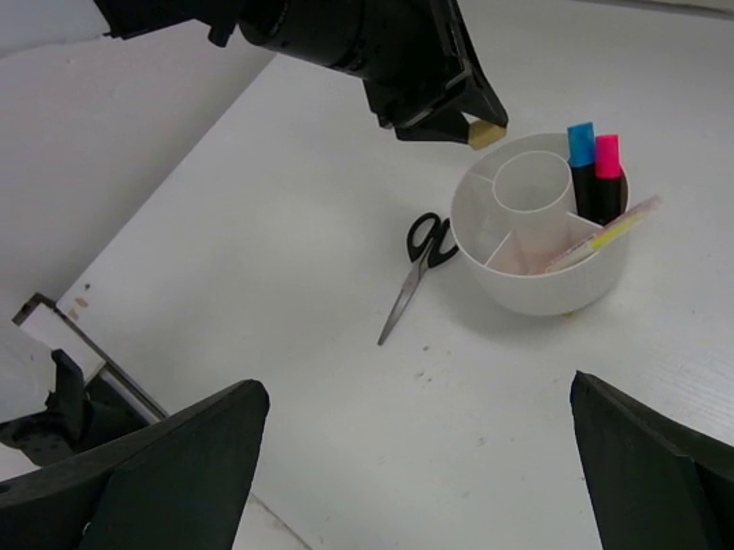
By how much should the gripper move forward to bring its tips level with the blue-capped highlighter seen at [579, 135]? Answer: 0.313 m
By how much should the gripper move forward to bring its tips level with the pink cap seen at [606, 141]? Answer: 0.297 m
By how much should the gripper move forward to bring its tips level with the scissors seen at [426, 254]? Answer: 0.334 m
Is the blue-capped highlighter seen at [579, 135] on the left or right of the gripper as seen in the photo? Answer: Right
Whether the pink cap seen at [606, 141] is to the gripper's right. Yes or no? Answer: Yes
